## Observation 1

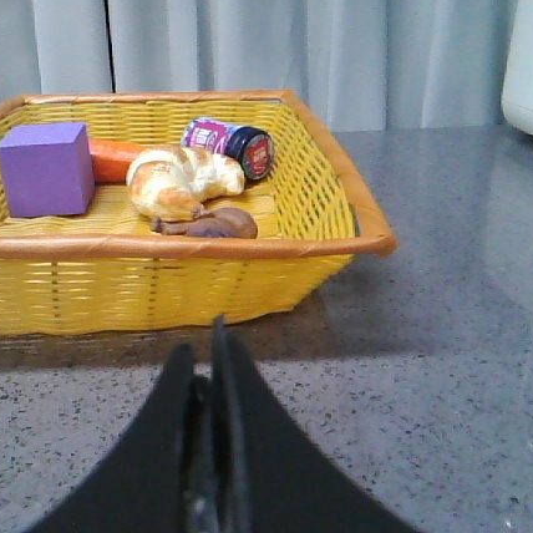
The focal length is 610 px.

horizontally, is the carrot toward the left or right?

Left

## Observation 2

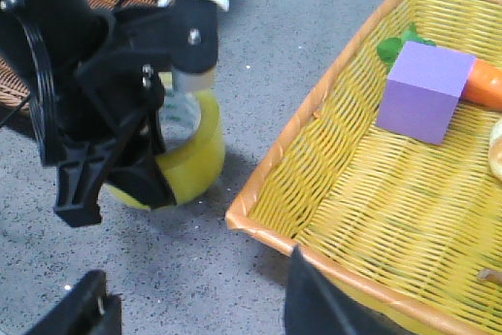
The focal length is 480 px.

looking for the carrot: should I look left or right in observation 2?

Right

